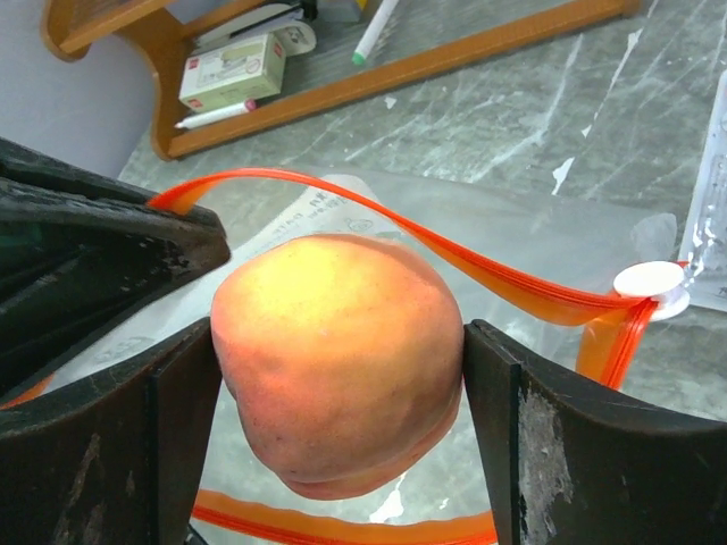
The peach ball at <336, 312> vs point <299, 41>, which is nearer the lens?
The peach ball at <336, 312>
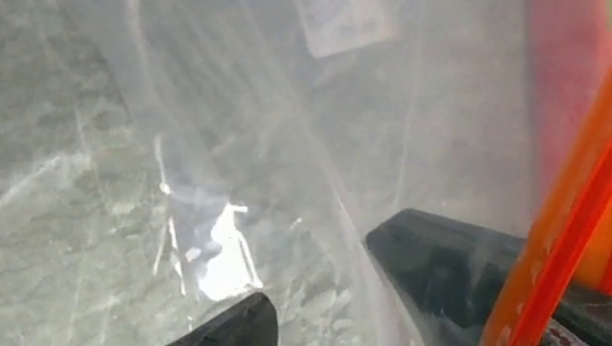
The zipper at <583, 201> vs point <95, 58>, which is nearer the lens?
The zipper at <583, 201>
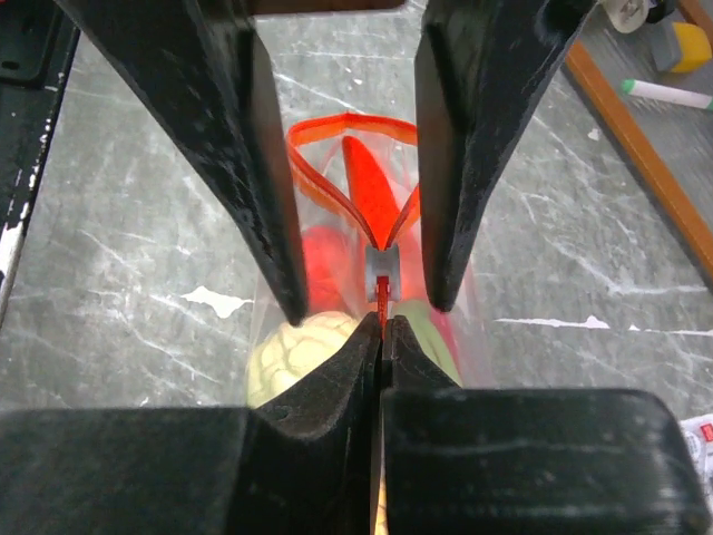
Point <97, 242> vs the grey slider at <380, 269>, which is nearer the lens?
The grey slider at <380, 269>
